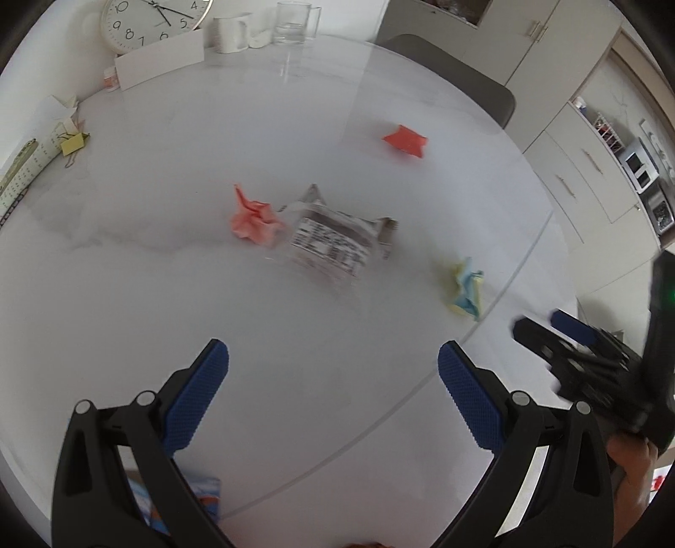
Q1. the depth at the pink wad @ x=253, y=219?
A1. I'd estimate 21.3 centimeters.

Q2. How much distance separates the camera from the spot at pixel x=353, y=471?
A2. Approximately 16.7 centimeters.

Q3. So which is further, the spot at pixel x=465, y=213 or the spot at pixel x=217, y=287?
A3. I think the spot at pixel x=465, y=213.

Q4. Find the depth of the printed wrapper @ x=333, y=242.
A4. The printed wrapper @ x=333, y=242 sits about 19.8 centimeters away.

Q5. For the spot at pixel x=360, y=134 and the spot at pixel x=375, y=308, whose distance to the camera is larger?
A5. The spot at pixel x=360, y=134 sits farther back.

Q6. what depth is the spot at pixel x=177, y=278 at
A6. Roughly 19.8 centimeters.

